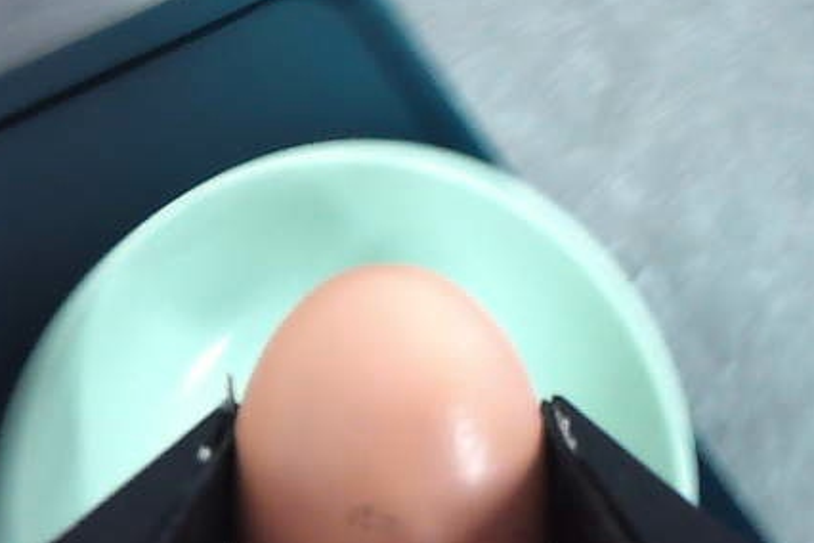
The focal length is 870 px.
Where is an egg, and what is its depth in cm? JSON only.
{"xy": [394, 540], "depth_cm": 9.5}
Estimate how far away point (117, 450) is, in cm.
18.6
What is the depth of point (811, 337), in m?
0.27
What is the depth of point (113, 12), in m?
0.26
